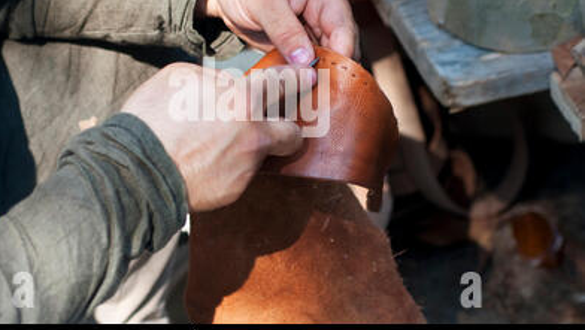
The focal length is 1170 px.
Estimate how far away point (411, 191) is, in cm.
120.6
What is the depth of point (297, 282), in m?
0.835
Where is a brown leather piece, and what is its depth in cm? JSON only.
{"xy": [306, 227], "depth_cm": 83.9}
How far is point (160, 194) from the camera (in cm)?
70.9
